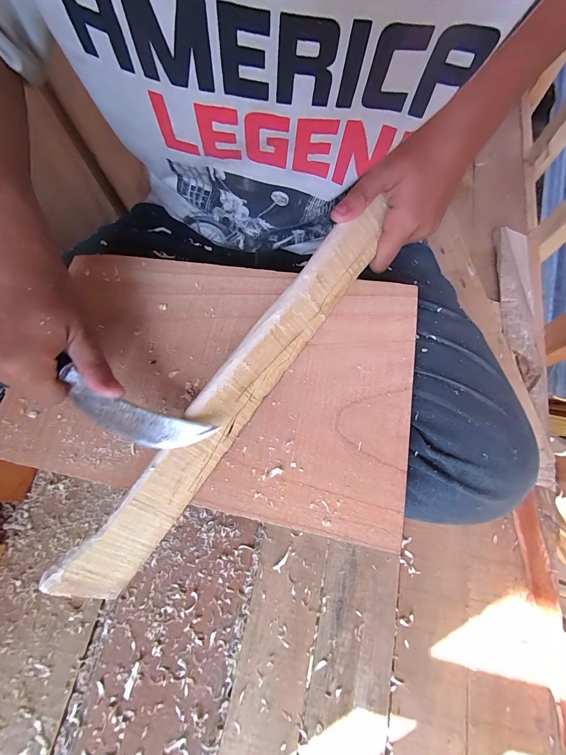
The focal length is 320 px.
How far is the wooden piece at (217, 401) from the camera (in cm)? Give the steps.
Edges: (385, 200), (56, 595)
Physical span ≈ 38.1 cm
Span in pixels = √((385 - 56)² + (595 - 200)²) = 514 px
Distance from the camera = focal length × physical span / span in pixels = 320 × 38.1 / 514 = 23.7 cm
